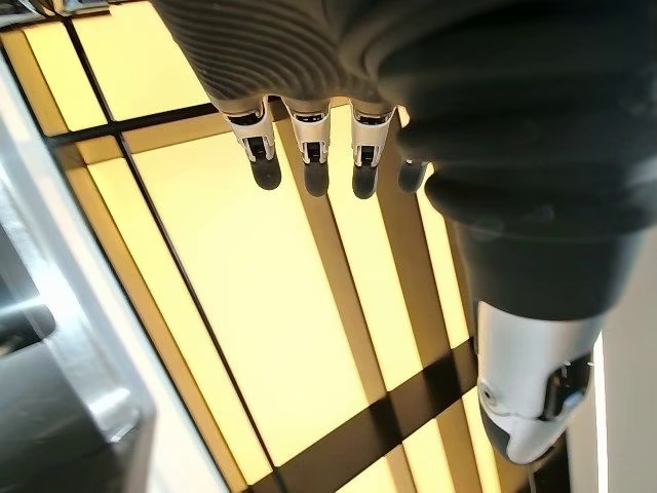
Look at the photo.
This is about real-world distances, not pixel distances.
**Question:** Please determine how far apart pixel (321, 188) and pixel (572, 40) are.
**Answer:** 13.6 cm.

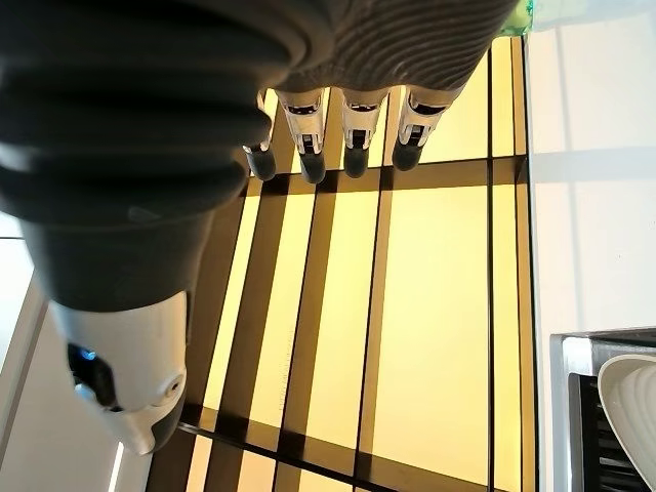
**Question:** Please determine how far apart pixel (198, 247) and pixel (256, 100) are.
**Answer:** 3.0 cm.

